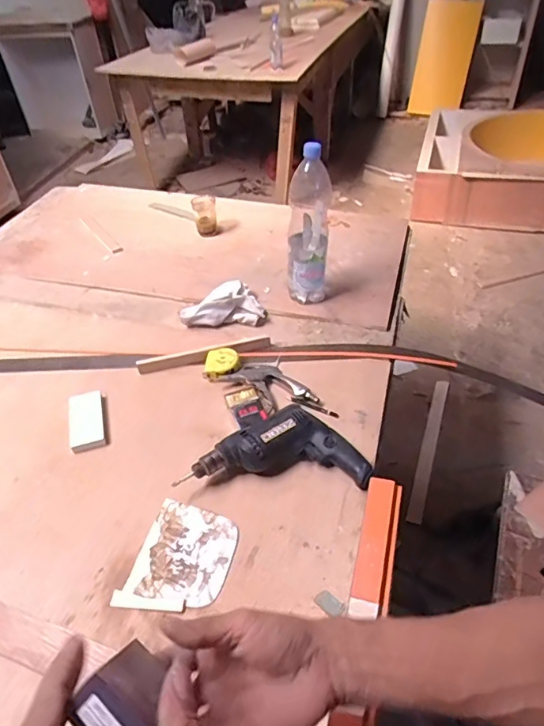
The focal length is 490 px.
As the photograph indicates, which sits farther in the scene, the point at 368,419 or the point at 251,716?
the point at 368,419

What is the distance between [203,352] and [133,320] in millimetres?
223

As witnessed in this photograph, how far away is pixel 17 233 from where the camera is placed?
4.764ft

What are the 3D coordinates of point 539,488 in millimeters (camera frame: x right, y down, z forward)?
(661, 309, 1210)

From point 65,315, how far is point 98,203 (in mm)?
544

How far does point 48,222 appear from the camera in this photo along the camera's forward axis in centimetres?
146.0

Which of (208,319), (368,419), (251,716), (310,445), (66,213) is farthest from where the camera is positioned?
(66,213)

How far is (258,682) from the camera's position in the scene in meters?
0.373

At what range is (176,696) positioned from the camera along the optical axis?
257 mm

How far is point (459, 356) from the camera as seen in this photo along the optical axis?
2.271 metres

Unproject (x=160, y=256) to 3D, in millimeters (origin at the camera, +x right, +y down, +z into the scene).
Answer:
(-297, -283, 1302)

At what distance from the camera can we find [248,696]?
1.220 ft

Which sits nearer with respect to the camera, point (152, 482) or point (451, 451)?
point (152, 482)

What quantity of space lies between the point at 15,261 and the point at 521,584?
146.4cm

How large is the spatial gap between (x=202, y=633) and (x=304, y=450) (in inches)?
18.07

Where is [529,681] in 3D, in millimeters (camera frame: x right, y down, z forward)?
(185, 229, 352)

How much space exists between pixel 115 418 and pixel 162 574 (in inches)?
12.35

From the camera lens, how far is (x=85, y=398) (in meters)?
0.918

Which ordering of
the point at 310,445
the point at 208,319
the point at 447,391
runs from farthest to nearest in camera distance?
the point at 447,391 > the point at 208,319 > the point at 310,445

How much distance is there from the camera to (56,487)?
2.623 feet

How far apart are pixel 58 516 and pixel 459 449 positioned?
4.867 feet

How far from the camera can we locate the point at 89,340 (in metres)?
1.066
